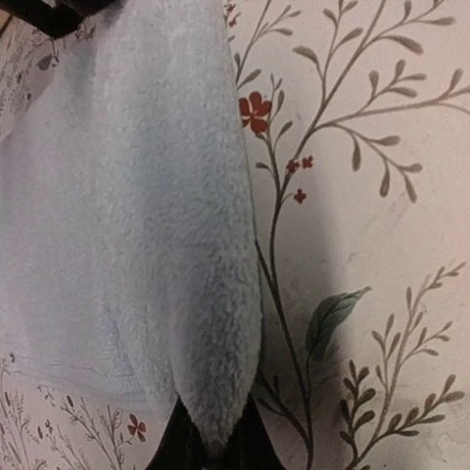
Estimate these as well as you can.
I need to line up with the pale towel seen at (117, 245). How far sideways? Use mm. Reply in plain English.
The horizontal offset in the image from the tool tip to the pale towel seen at (117, 245) is 42mm left.
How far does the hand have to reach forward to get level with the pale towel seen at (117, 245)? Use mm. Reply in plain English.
Projected onto the approach axis, the distance from the fingertips to the pale towel seen at (117, 245) comes to 59mm.
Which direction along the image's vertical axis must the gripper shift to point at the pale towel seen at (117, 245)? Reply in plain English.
In image space, the end effector points at the pale towel seen at (117, 245) after moving up.
